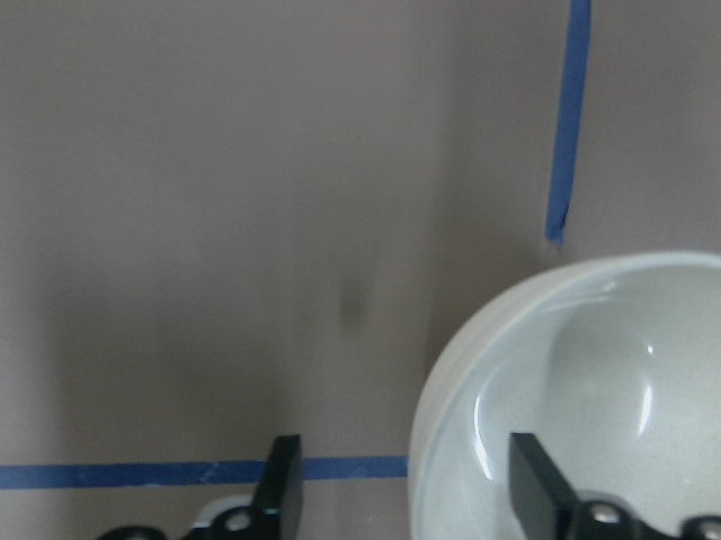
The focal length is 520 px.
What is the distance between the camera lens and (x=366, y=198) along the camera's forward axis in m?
0.202

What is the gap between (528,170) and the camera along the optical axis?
210mm

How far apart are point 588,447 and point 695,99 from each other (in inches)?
6.00

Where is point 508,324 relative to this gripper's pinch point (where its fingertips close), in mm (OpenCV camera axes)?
(33, -41, 2)

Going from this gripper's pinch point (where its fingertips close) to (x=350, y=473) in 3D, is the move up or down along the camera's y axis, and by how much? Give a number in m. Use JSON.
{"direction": "down", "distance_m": 0.028}

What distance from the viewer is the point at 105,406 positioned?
201 millimetres

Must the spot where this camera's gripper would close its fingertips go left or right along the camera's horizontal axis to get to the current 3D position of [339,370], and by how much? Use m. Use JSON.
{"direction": "left", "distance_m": 0.022}

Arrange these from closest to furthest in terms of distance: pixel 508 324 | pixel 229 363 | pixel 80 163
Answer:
1. pixel 508 324
2. pixel 80 163
3. pixel 229 363

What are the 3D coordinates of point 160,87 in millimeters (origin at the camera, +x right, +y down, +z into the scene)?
(-72, -65, 185)

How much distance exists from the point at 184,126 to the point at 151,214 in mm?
34

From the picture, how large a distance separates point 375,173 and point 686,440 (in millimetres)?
169

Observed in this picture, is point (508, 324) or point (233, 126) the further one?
point (233, 126)

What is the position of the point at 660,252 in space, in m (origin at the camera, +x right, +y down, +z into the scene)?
(0.128, -0.008, 0.225)

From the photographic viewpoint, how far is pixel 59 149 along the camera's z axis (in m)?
0.183

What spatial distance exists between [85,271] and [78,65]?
72mm

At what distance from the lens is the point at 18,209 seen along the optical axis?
0.185 meters

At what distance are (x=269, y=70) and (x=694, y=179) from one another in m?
0.181

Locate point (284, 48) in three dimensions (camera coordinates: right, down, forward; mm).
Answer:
(-28, -81, 188)

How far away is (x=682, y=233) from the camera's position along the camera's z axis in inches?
8.86

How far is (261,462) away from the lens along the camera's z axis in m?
0.214

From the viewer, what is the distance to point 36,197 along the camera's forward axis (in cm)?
18.5

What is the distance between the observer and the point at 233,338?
20.4 centimetres

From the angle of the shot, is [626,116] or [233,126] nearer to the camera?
[233,126]

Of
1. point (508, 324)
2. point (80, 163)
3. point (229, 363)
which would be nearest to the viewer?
point (508, 324)

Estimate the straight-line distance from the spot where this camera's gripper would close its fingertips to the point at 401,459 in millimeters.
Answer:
67

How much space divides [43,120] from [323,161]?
98 millimetres

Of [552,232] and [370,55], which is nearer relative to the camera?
[370,55]
